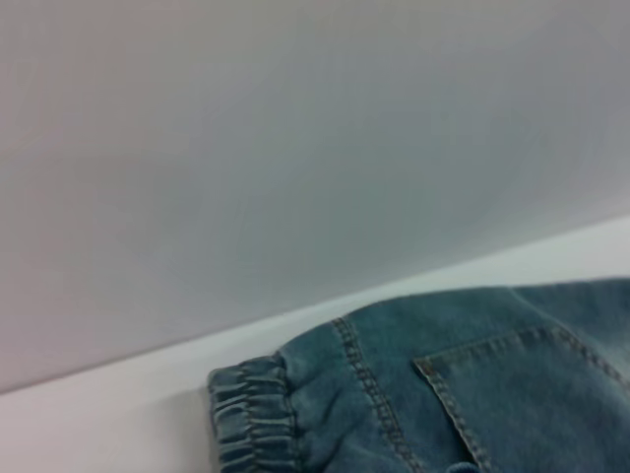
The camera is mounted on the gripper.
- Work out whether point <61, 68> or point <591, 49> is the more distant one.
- Point <591, 49> is further.
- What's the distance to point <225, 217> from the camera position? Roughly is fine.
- Roughly 13 inches from the viewpoint.
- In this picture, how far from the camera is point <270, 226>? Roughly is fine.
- The camera is 14 inches from point <270, 226>.
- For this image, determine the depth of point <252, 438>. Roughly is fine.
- The camera is 12 inches from point <252, 438>.
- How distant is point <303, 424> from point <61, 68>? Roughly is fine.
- About 8 inches apart.
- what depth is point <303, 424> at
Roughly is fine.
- I'd estimate 13 inches.
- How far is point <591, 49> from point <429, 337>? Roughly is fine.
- My estimate is 8 inches.
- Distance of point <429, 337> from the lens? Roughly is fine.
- Roughly 15 inches from the viewpoint.
